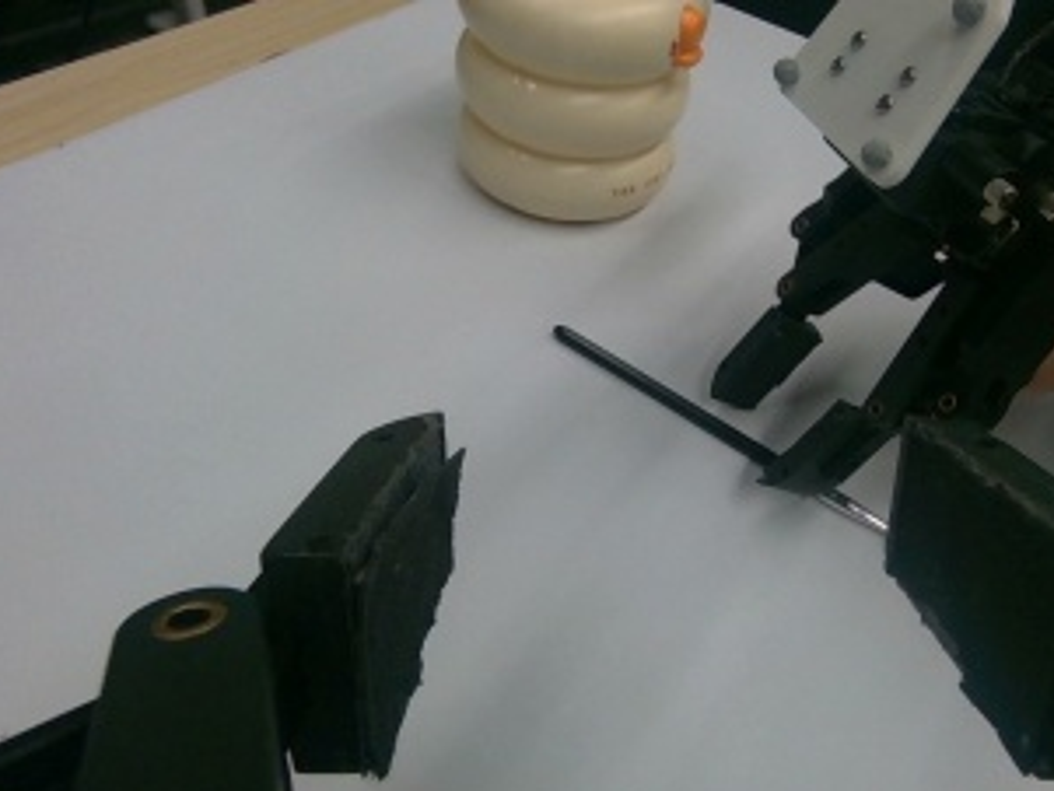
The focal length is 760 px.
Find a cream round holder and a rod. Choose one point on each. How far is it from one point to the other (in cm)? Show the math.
Cream round holder: pixel (572, 64), depth ≈ 28.2 cm
Rod: pixel (835, 498), depth ≈ 26.1 cm
Gap across the image ≈ 18.4 cm
Depth gap = 28.2 − 26.1 = 2.1 cm
Total distance = √(gap across the image² + depth gap²) = √(18.4² + 2.1²) = 18.5 cm
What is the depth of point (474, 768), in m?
0.192
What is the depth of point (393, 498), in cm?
8.0
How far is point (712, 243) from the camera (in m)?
0.348
